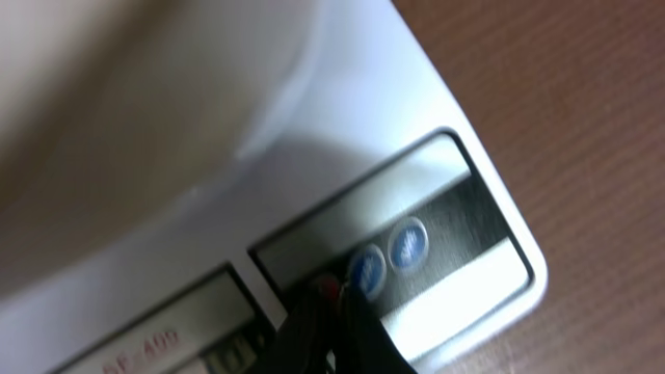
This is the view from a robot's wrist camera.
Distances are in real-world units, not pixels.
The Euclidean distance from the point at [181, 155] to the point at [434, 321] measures 3.5 inches.
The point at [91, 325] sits 3.6 inches from the camera.
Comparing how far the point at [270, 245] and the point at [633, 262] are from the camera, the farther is the point at [633, 262].
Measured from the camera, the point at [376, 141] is 3.8 inches away.
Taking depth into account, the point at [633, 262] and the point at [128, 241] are 6.4 inches apart.
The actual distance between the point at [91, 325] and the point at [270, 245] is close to 2.1 inches.
